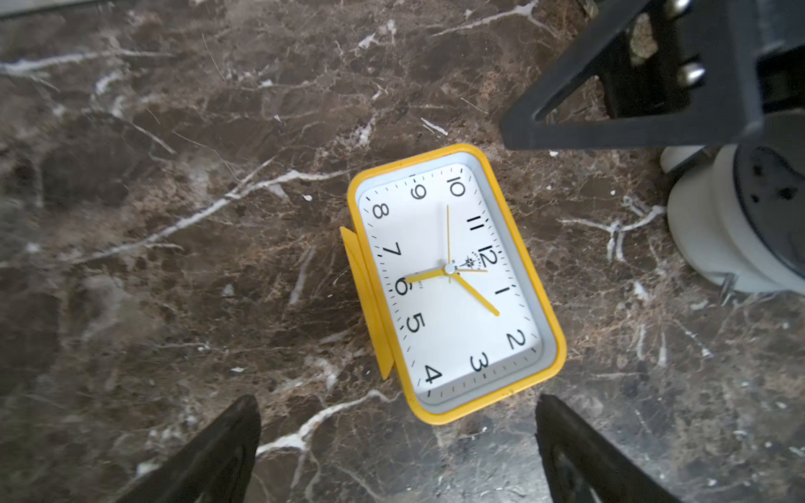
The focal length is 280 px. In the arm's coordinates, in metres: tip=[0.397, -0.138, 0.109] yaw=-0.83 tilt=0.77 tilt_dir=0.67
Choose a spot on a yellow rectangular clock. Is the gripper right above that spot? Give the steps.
Yellow rectangular clock: pixel (465, 329)
Where the gripper would land: (389, 377)
Offset right in the image ≈ 0.045 m
Offset up in the image ≈ 0.028 m
Image right, in the arm's axes = (cos(yaw), sin(yaw)) = (cos(-0.83), sin(-0.83)) = (0.675, -0.738)
Image up, in the arm's axes = (-sin(yaw), cos(yaw)) = (0.738, 0.675)
Move = offset right × image right + offset up × image up = 0.045 × (0.675, -0.738) + 0.028 × (0.738, 0.675) = (0.051, -0.014) m
Goal = tip + move = (0.397, -0.138) + (0.051, -0.014) = (0.448, -0.152) m
Length of the move = √(0.051² + (-0.014)²) = 0.053 m
Lined up (within 0.02 m)? 0.053 ≥ 0.02, so no
